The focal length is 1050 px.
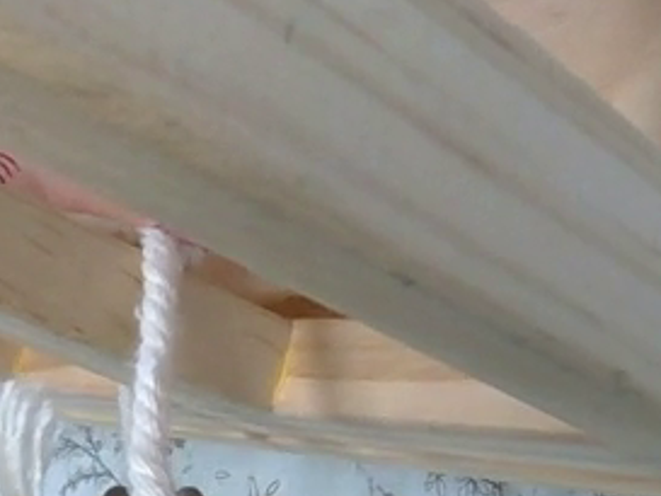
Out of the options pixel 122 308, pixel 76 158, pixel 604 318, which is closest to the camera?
pixel 76 158

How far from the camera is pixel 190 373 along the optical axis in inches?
6.45

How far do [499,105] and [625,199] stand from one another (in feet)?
0.066

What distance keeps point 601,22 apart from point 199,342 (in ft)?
0.291

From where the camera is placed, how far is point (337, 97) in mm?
76

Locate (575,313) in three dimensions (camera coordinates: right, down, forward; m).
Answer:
(0.021, 0.006, 0.096)

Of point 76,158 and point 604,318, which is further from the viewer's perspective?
point 604,318

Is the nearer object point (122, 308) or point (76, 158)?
point (76, 158)

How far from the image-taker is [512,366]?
100 millimetres

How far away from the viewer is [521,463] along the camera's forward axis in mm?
163

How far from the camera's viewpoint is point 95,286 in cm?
15.1

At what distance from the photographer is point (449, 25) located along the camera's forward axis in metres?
0.085

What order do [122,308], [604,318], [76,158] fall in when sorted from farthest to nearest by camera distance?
1. [122,308]
2. [604,318]
3. [76,158]

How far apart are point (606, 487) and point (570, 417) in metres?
0.058

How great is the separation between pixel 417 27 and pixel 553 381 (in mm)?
38

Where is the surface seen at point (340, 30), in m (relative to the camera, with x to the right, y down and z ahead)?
(0.000, -0.015, 0.077)

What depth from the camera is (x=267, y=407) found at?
174mm

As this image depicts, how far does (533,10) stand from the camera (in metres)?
0.205

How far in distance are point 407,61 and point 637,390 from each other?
4.3 centimetres

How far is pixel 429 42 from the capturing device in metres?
0.084

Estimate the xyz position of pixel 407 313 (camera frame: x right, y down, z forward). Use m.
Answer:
(0.006, 0.006, 0.089)
